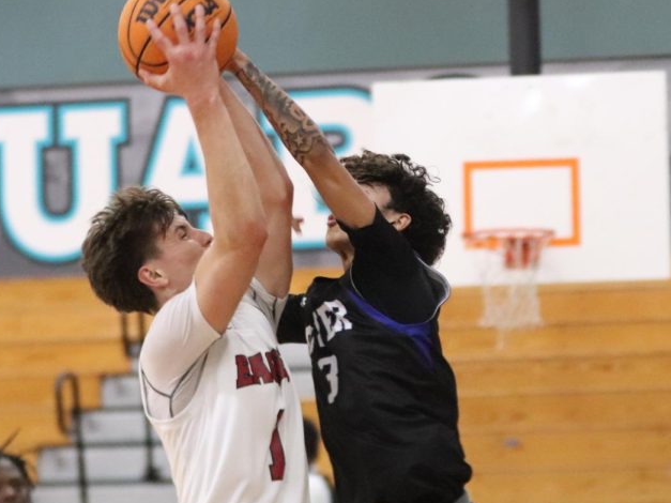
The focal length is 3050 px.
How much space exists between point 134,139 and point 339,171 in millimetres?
15535

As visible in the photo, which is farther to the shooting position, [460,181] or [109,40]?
[109,40]

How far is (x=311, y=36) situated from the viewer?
21881mm

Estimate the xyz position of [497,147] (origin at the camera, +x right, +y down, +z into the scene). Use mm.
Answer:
(745, -481, 14058)

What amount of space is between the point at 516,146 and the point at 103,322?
731 centimetres

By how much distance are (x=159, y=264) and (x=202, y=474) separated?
0.52 meters

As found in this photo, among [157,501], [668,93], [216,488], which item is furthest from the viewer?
[668,93]

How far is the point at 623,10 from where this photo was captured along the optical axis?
21295 mm

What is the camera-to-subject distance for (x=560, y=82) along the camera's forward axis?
1410 cm

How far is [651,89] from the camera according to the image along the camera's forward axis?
14123mm

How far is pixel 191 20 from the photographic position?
684 centimetres

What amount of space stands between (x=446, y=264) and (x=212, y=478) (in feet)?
24.6

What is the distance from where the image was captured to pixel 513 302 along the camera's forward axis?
50.0 ft

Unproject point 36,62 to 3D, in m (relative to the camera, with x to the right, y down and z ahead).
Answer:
(-2.20, -1.39, 22.45)

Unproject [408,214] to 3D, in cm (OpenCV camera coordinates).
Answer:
(18, -9, 761)

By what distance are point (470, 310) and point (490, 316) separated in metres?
4.53

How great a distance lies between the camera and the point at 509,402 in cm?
1868

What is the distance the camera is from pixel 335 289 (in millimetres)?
7421

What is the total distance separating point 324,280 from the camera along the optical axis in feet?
24.8

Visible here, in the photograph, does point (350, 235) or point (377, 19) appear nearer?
point (350, 235)

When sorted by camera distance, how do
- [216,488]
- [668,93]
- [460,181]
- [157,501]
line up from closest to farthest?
[216,488] → [460,181] → [157,501] → [668,93]

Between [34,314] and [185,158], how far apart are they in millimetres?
1897

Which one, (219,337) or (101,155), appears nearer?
(219,337)
